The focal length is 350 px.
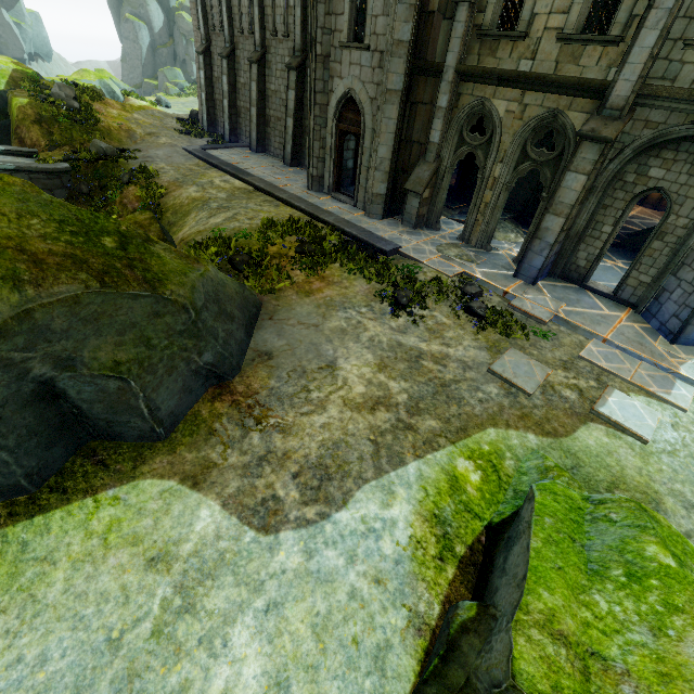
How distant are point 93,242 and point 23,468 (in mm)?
3625

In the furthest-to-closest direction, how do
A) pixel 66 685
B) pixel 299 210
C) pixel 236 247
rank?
1. pixel 299 210
2. pixel 236 247
3. pixel 66 685

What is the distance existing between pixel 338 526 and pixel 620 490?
15.7ft

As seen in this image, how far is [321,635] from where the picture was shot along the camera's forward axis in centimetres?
409

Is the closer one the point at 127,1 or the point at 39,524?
the point at 39,524

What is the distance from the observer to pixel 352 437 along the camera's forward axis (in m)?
6.27

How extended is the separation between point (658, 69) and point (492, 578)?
1097 centimetres

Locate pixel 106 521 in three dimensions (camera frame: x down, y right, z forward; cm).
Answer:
(242, -334, 483)

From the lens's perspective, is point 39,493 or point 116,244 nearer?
point 39,493

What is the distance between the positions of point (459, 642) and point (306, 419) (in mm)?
3825

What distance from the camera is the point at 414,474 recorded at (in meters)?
5.84

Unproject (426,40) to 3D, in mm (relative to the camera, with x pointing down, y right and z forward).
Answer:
(-9739, 2534, 11031)

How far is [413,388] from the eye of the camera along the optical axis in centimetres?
734

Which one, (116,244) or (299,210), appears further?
(299,210)

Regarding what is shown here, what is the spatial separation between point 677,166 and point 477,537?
32.1ft

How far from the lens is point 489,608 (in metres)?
4.07

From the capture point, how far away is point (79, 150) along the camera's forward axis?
666 inches

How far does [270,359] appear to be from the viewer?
25.1 feet

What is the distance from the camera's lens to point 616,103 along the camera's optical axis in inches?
324

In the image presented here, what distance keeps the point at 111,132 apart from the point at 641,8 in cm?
2316

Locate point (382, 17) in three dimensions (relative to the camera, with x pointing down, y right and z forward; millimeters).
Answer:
(-10329, 1106, 10891)

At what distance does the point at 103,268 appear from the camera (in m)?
5.58

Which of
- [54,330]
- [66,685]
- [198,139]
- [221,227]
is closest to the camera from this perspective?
[66,685]
